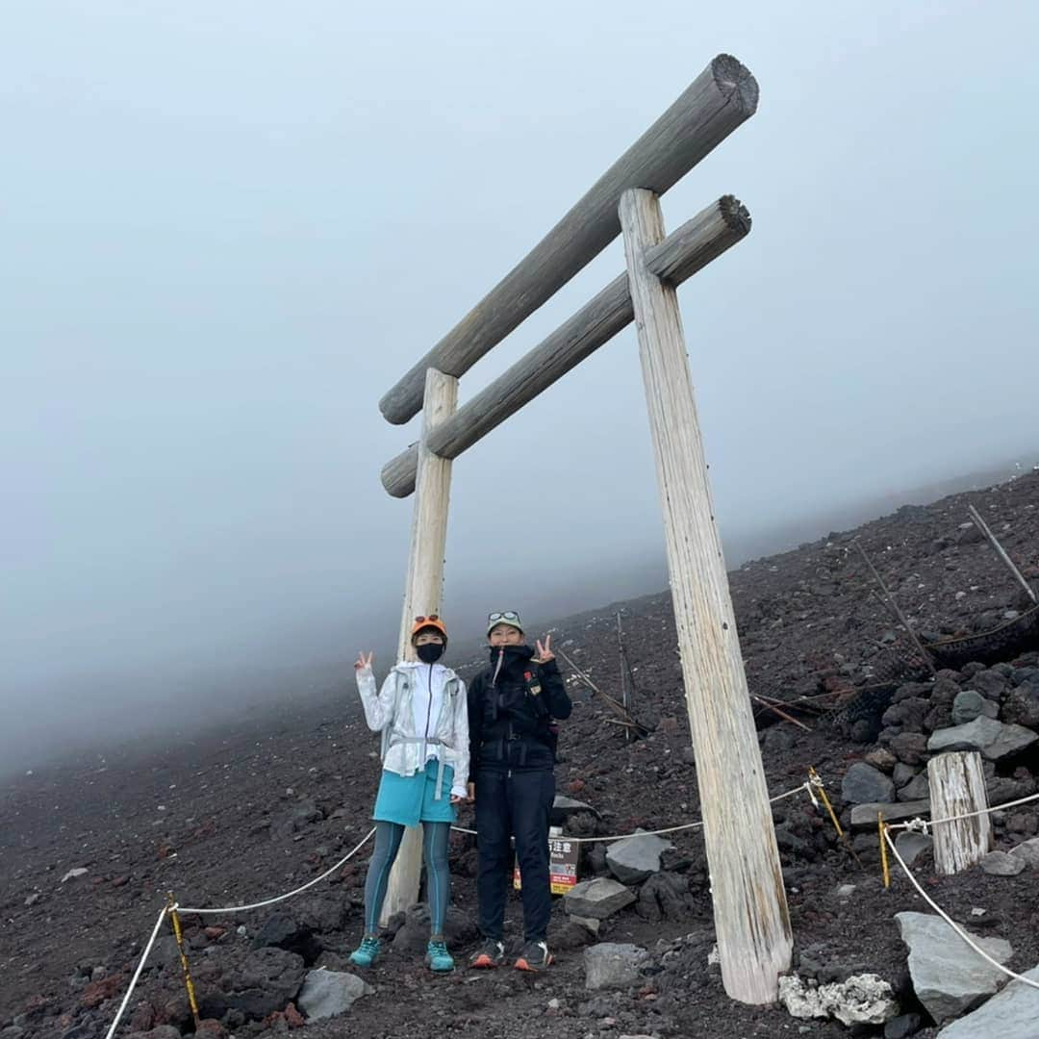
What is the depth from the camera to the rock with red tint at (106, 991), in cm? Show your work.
Edges: (82, 1003), (125, 980)
Physical size across the view ≈ 26.8 cm
Size in the image = √((125 - 82)² + (1003 - 980)²) = 49 px
Focal length ≈ 910 px
Distance from the camera = focal length × physical size / size in the image = 910 × 26.8 / 49 = 497.7 cm
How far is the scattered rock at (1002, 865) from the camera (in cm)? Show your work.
Edges: (982, 859), (1023, 870)
Physical size across the view ≈ 19.2 cm
Size in the image = √((1023 - 982)² + (870 - 859)²) = 42 px
Distance from the camera = focal length × physical size / size in the image = 910 × 19.2 / 42 = 416.0 cm
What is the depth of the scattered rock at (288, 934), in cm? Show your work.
Edges: (258, 929), (322, 951)
Physical size across the view ≈ 35.6 cm
Size in the image = √((322 - 258)² + (951 - 929)²) = 68 px
Distance from the camera = focal length × physical size / size in the image = 910 × 35.6 / 68 = 476.4 cm
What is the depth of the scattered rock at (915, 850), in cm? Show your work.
Edges: (895, 846), (932, 846)
Physical size across the view ≈ 18.7 cm
Size in the image = 932 - 895 = 37 px
Distance from the camera = focal length × physical size / size in the image = 910 × 18.7 / 37 = 459.9 cm
